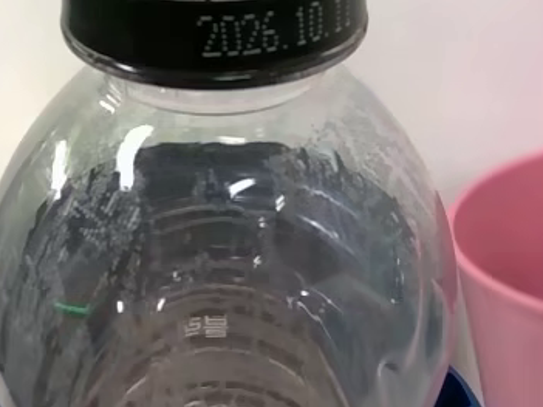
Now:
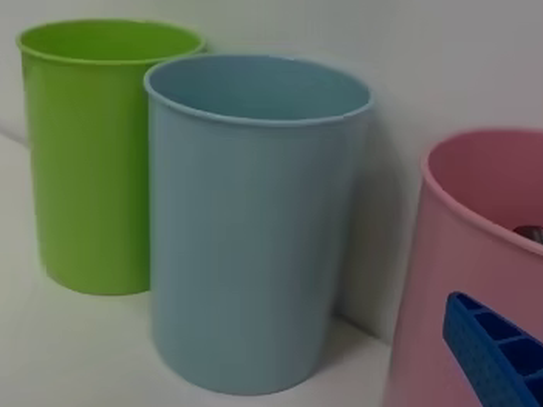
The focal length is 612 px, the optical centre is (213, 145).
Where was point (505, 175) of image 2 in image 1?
[541, 218]
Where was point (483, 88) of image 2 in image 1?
[479, 127]
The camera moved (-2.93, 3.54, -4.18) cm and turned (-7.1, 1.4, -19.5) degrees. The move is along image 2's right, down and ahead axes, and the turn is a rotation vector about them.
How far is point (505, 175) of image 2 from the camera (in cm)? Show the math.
Match in image 1: (541, 218)
Lens distortion: small
With the camera's turn undone = (541, 218) rotated by (7.1, -1.4, 19.5) degrees = (488, 242)
Parallax in y = 242 - 175 = 67 px
Pixels from centre = 242 - 145 = 97 px
Depth = (focal length · move down - pixels from centre · move ahead) / parallax = (612 · 3.54 - 97 · (-4.18)) / 67 = (2166.48 - (-405.46)) / 67 = 2571.94 / 67 = 38.4 cm
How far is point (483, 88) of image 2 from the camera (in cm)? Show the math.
Match in image 1: (479, 127)
Lens distortion: small
With the camera's turn undone = (479, 127) rotated by (7.1, -1.4, 19.5) degrees = (466, 140)
Parallax in y = 140 - 88 = 52 px
Pixels from centre = 140 - 145 = -5 px
Depth = (focal length · move down - pixels from centre · move ahead) / parallax = (612 · 3.54 - (-5) · (-4.18)) / 52 = (2166.48 - 20.9) / 52 = 2145.58 / 52 = 41.3 cm
